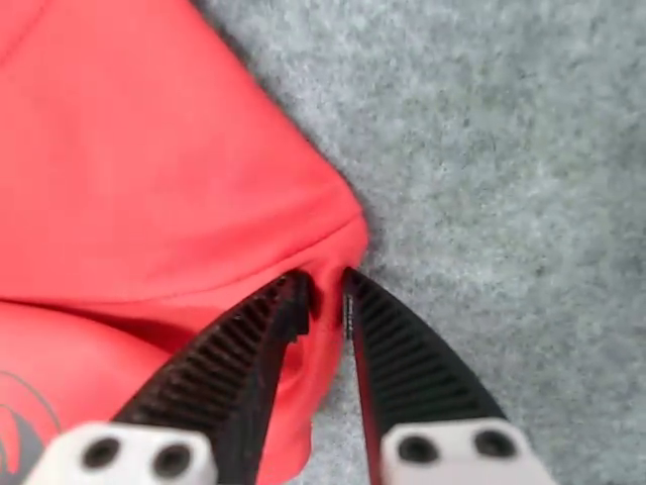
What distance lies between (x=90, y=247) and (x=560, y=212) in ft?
0.422

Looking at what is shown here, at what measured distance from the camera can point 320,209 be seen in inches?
4.72

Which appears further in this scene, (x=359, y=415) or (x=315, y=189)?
(x=359, y=415)

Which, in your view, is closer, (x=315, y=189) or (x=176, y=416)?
(x=176, y=416)

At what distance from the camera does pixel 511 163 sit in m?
0.112

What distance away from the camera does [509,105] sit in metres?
0.107

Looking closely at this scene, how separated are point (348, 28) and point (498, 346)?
9.8cm

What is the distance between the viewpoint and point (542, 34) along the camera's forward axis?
0.100 m

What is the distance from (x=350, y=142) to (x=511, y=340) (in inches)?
2.97

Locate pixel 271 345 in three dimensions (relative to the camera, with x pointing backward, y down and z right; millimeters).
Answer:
(-108, 26, -11)

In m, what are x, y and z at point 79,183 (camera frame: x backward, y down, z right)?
(-0.125, -0.014, -0.065)

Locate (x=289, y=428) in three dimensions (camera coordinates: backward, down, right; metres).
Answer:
(-0.143, 0.060, -0.009)

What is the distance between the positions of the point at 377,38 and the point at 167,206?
6.9cm

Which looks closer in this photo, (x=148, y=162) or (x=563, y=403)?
(x=148, y=162)

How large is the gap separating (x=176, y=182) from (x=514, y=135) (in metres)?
0.086

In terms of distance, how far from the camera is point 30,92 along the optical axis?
11.5 cm

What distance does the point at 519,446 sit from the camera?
0.074 metres

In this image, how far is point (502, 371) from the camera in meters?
0.141

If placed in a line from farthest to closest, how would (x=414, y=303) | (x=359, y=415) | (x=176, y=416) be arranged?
(x=359, y=415), (x=414, y=303), (x=176, y=416)

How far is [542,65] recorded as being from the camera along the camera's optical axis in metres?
0.102

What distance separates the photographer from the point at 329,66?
0.106 metres

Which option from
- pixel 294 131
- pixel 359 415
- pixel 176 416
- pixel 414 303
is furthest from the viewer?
pixel 359 415

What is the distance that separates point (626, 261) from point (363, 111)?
80 millimetres
